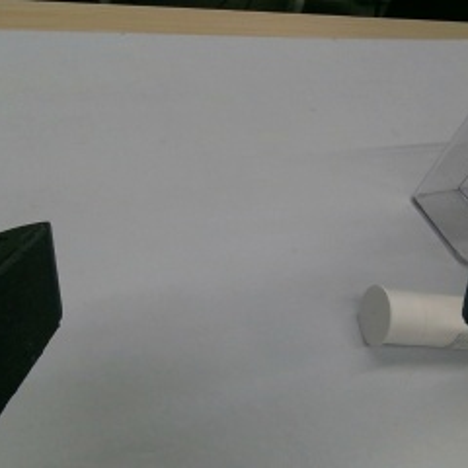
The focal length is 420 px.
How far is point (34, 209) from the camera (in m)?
0.204
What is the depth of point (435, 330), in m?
0.183
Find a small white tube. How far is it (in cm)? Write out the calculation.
Pixel: (414, 318)
Edge pixels: (425, 346), (427, 295)
Size in pixels = sqrt((427 - 425)**2 + (346 - 295)**2) = 51 px
Physical size ~ 2.3 cm
Depth = focal length * physical size / size in pixels = 420 * 2.3 / 51 = 18.9 cm
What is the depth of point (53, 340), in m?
0.164
